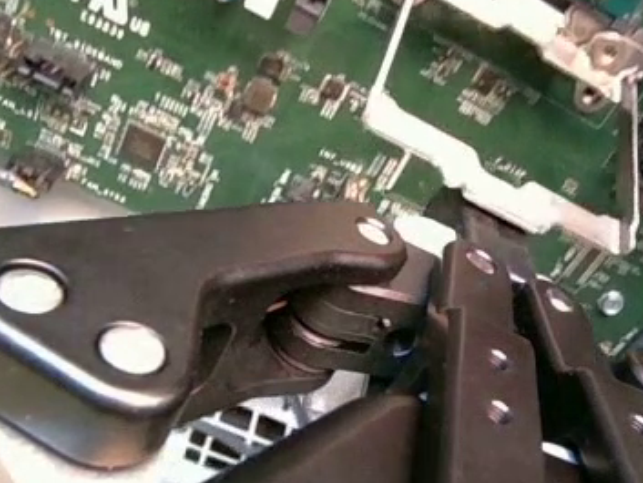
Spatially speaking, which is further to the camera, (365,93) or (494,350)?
(365,93)

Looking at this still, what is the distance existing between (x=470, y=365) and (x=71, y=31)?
15.3 cm

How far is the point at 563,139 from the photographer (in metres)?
0.193

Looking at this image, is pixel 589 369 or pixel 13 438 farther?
pixel 589 369

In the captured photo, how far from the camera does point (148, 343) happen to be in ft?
0.243

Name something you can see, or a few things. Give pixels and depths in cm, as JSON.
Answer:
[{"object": "cpu cover", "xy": [514, 11], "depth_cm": 17.1}]

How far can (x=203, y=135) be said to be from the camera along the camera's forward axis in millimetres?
207

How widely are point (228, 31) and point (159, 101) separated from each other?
28mm

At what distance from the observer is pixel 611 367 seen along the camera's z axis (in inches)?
4.66

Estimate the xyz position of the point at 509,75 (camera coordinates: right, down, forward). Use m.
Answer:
(0.050, -0.044, 0.186)

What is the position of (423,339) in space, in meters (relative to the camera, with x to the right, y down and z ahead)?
(0.015, 0.014, 0.103)

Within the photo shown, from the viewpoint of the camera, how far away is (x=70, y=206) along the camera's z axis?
0.792 ft

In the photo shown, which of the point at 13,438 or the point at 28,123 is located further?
the point at 28,123

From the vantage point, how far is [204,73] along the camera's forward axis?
198 millimetres

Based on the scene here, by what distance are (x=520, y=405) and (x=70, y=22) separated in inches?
6.33

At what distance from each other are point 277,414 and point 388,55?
13.9 centimetres

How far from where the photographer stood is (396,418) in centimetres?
8.2

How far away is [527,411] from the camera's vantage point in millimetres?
83
